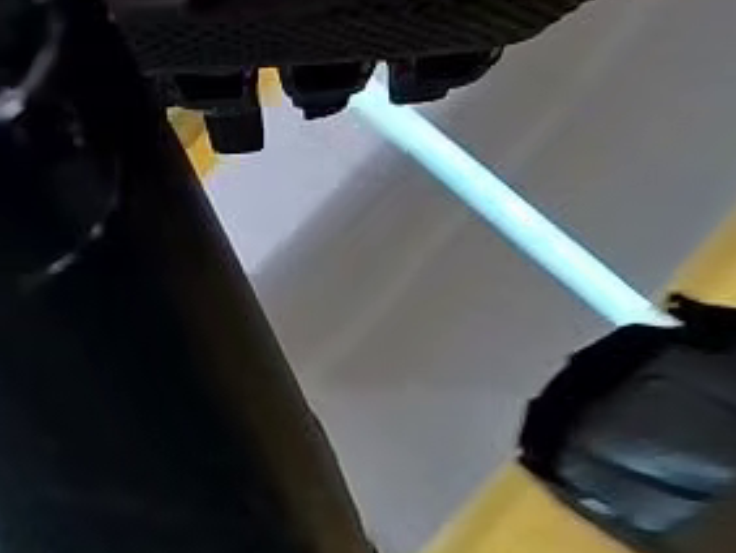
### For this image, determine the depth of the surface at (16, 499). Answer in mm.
61 mm or so.

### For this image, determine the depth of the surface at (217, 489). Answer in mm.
66 mm or so.

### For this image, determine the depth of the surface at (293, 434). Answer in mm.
72 mm or so.

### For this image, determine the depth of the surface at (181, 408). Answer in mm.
63 mm or so.

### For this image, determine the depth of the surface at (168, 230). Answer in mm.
60 mm or so.

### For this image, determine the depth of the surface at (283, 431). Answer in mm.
71 mm or so.

